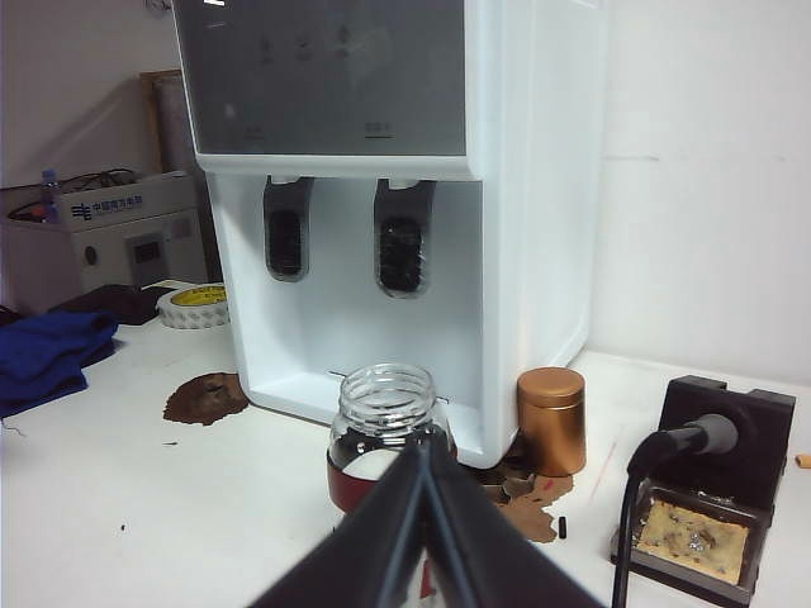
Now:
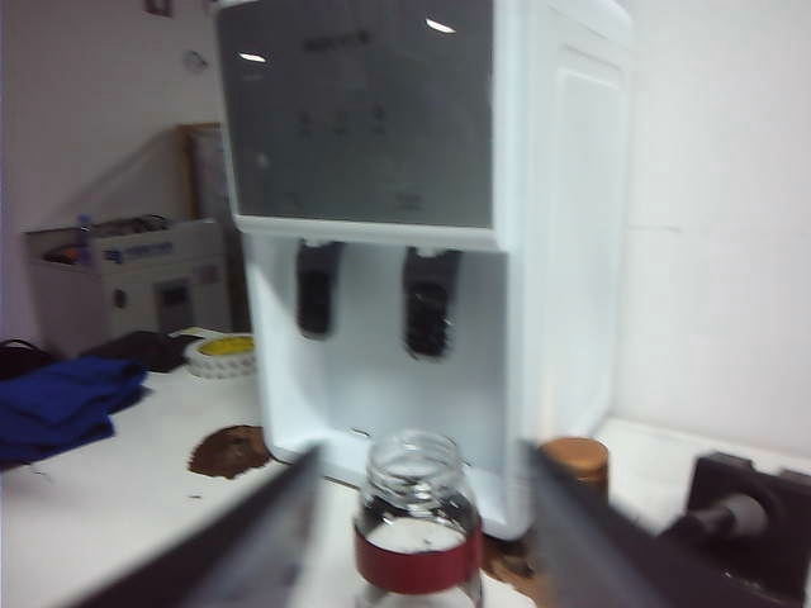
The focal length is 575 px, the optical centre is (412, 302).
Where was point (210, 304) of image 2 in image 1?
[185, 259]
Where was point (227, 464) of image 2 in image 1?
[204, 411]
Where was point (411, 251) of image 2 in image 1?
[382, 183]
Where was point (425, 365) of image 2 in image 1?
[400, 302]
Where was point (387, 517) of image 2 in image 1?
[361, 448]
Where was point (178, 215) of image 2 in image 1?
[146, 169]
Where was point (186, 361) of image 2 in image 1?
[160, 313]
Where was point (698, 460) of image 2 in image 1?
[670, 382]
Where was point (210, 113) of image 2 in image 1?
[175, 58]
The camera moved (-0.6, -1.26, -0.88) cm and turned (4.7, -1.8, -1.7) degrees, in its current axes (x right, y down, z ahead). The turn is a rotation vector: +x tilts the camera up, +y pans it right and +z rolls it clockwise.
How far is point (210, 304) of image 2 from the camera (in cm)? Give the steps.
In image 1: (185, 259)
Lens distortion: small
With the camera's turn undone = (185, 259) rotated by (-4.7, 1.8, 1.7) degrees = (207, 300)
Parallax in y = 300 − 304 = -4 px, too small to triangulate
Depth by eye ≈ 196.7 cm
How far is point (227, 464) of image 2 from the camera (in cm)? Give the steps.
In image 1: (204, 411)
Lens distortion: small
With the camera's turn undone = (204, 411) rotated by (-4.7, 1.8, 1.7) degrees = (217, 453)
Parallax in y = 453 − 464 = -11 px
Pixels from centre = 453 − 302 = 151 px
Depth = (focal length × move down − pixels from centre × move ahead) / parallax = (575 × (-1.26) − 151 × (-0.88)) / (-11) = (-724.5 − (-132.88)) / (-11) = -591.62 / (-11) = 53.8 cm
